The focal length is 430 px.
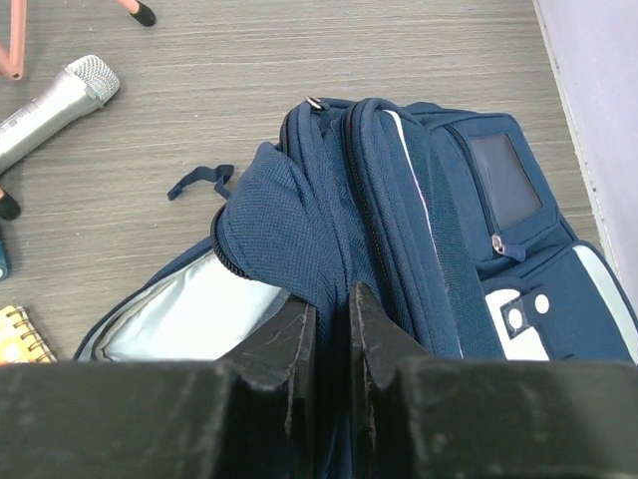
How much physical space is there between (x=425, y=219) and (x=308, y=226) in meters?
0.050

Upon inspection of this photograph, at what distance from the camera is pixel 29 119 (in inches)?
16.92

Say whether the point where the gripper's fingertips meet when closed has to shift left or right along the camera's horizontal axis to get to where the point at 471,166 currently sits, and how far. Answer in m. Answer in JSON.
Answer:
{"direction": "right", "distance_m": 0.121}

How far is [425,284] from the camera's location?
0.144 metres

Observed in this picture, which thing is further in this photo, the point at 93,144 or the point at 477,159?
the point at 93,144

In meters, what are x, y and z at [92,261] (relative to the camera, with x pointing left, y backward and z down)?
(0.218, -0.426, 0.022)

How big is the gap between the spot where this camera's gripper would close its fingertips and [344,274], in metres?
0.019

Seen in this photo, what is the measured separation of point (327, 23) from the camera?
51.9 cm

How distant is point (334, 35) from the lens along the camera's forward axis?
0.514 metres

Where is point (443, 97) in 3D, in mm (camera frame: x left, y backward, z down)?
(-145, -495, -166)

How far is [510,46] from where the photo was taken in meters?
0.520

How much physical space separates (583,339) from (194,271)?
0.321 metres

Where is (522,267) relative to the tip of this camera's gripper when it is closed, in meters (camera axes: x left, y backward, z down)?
(-0.159, -0.189, 0.006)

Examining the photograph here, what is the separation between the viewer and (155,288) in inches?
13.88

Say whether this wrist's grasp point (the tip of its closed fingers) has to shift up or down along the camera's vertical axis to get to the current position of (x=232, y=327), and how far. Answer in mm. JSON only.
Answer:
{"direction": "down", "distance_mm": 58}

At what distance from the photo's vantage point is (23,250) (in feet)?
1.403

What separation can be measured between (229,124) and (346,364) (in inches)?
15.89

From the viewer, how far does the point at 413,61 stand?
0.508 meters

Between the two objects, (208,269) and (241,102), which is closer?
(208,269)

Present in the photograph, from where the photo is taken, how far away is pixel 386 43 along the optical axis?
51.4cm

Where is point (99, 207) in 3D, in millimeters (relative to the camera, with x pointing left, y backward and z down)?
(219, -443, -32)

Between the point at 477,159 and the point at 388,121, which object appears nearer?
the point at 388,121

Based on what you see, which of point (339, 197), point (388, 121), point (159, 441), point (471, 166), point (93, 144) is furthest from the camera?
point (93, 144)

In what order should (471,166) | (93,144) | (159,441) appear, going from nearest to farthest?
1. (159,441)
2. (471,166)
3. (93,144)

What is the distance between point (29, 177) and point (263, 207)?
0.422 meters

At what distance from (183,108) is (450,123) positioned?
0.940ft

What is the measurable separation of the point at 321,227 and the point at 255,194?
2.3cm
